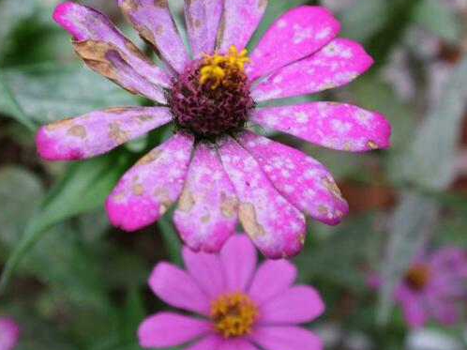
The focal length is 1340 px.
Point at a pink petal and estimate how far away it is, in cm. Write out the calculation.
Location: (328, 125)
Edges: (251, 114), (389, 134)
Apparent size = sqrt((389 - 251)^2 + (134 - 114)^2) = 139 px
Physical size ≈ 2.4 cm
Distance from the camera = focal length * physical size / apparent size = 1340 * 2.4 / 139 = 23.1 cm
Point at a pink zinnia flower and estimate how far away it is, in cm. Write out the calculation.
Location: (219, 105)
Edges: (62, 4), (338, 220)
Apparent size = sqrt((338 - 62)^2 + (220 - 4)^2) = 350 px
Physical size ≈ 6.2 cm
Distance from the camera = focal length * physical size / apparent size = 1340 * 6.2 / 350 = 23.7 cm
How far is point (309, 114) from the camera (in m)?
0.23
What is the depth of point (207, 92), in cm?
23.9
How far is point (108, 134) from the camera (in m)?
0.23
